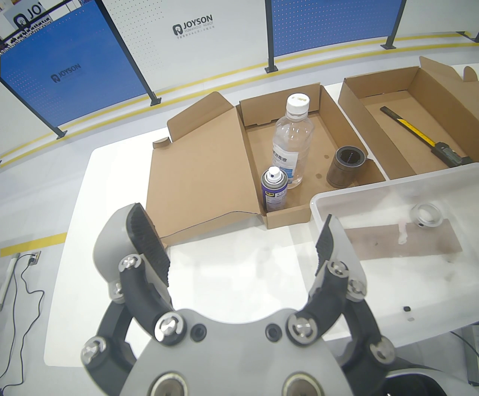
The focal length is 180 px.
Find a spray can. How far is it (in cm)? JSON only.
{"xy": [274, 187], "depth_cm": 28.8}
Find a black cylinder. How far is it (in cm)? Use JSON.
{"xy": [346, 165], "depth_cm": 30.9}
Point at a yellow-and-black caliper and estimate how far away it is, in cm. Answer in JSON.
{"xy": [419, 135], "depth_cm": 37.8}
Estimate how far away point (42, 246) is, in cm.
147.7
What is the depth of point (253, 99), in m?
0.44
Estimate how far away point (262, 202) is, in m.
0.36
